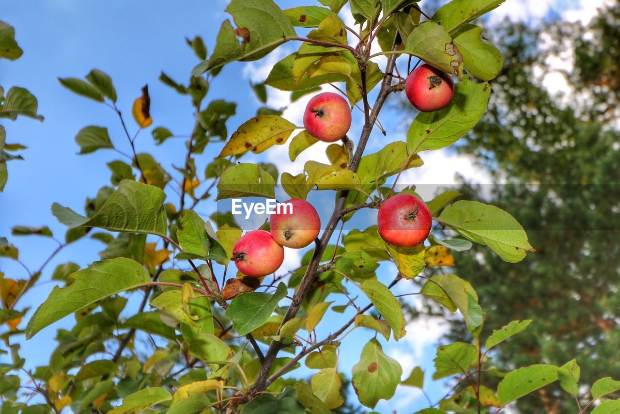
> What's the z-distance of the green leaf at (88, 290) from the camera? (in m)
0.448 m
> what length is the green leaf at (88, 290)
(in m)
0.080 m
> What width must the gripper clear to close on the crab apple at (404, 220)? (in m)
0.032 m
> How far apart, point to point, are the tree branch at (329, 225) and the crab apple at (404, 220)? (in m)
0.053 m
> Estimate how far from the lens the tree branch at (329, 225) is. (in m)
0.457 m
